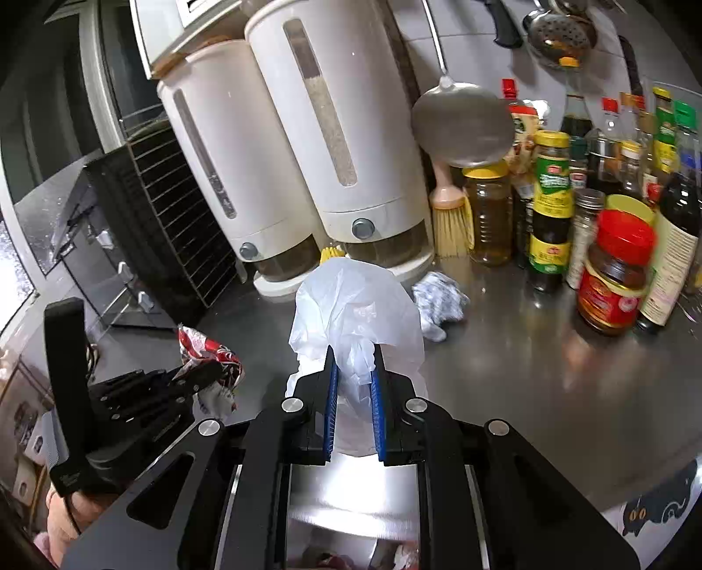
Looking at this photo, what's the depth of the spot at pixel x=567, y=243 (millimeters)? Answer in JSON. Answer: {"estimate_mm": 221}
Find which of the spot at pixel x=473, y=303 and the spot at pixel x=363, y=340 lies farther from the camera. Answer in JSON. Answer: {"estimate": "spot at pixel x=473, y=303"}
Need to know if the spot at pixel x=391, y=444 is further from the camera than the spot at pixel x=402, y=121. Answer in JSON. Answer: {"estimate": false}
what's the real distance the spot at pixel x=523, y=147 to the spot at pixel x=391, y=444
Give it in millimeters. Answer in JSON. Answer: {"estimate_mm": 334}
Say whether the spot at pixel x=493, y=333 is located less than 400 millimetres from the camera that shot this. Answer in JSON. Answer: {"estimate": true}
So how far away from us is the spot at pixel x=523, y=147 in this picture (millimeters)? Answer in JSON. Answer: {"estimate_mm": 238}
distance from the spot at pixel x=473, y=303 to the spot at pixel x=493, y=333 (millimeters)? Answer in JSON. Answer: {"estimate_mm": 52}
